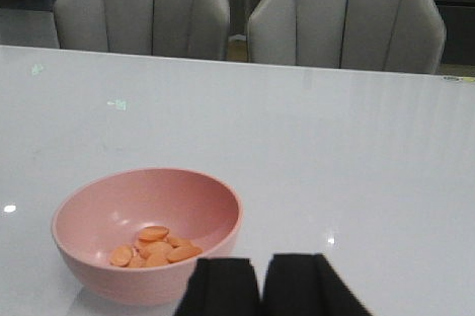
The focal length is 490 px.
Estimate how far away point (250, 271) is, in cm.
11.0
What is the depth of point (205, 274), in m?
0.108
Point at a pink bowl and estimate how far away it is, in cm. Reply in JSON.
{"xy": [102, 217], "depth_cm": 39.8}
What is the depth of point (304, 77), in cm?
83.3
